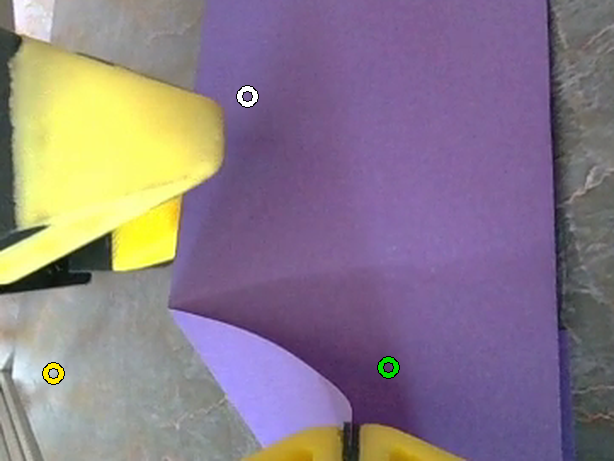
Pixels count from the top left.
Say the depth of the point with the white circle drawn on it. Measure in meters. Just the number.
0.202
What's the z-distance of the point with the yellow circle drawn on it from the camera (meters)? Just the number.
0.476
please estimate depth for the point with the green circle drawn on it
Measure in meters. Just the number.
0.142
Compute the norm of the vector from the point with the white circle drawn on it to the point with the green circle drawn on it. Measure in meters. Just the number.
0.098
